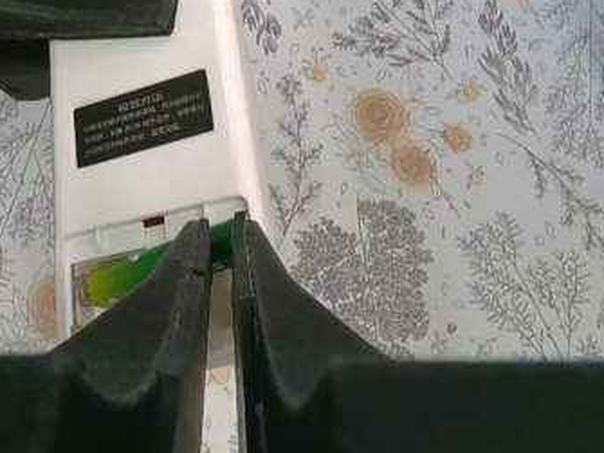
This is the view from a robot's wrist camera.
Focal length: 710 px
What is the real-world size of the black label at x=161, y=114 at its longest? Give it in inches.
Roughly 1.4 inches.
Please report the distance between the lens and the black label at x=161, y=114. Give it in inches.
Roughly 6.8 inches.
